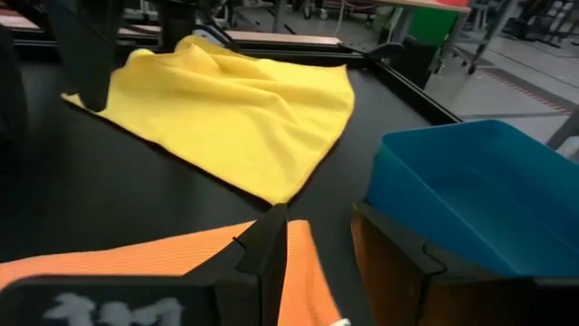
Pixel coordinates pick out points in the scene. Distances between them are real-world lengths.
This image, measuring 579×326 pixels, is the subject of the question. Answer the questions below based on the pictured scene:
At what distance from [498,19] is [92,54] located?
433.5 cm

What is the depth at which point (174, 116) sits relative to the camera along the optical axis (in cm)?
33.5

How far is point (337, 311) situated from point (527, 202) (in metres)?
0.255

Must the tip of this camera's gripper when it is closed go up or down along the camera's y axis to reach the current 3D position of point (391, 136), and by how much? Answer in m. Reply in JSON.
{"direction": "up", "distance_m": 0.045}

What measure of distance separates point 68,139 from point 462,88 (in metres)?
3.579

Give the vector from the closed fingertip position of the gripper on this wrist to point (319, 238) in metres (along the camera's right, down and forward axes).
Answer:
(0.013, 0.043, 0.137)

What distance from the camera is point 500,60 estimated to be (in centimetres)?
421.8

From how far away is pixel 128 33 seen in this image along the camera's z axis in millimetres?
471

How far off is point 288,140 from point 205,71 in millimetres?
169

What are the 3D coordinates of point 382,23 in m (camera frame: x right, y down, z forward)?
(1.152, -1.808, 3.715)

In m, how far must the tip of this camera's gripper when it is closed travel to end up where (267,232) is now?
0.035

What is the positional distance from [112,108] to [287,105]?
0.668ft

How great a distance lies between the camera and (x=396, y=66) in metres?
2.721

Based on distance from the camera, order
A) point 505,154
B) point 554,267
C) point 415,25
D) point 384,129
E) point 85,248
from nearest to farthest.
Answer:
point 85,248 → point 554,267 → point 505,154 → point 384,129 → point 415,25

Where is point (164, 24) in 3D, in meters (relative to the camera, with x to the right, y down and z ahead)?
(-0.194, -0.213, 0.440)

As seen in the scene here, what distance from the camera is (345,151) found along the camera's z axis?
35.1 centimetres

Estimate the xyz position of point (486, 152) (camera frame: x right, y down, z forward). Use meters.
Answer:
(0.227, -0.015, 0.339)

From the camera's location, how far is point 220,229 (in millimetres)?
228

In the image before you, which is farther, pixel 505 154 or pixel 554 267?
pixel 505 154

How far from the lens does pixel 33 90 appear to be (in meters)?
0.342

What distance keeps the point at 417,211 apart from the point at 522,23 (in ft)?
20.107

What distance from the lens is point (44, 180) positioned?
0.243m

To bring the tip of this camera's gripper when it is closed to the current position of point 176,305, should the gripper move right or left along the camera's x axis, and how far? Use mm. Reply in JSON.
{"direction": "left", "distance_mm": 24}

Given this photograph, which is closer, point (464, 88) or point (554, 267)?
point (554, 267)

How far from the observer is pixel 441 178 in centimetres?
33.8

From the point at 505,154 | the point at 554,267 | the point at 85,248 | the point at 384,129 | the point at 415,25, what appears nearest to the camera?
the point at 85,248

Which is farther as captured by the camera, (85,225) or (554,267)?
(554,267)
